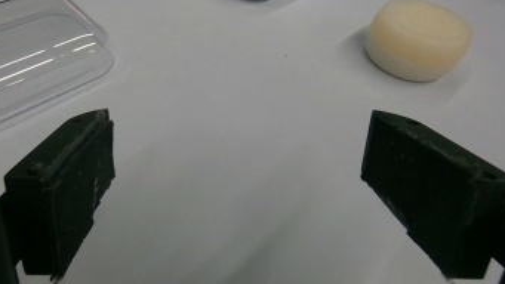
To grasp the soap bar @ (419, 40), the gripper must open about 6.4 centimeters.
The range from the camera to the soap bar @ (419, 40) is 22.1 centimeters.
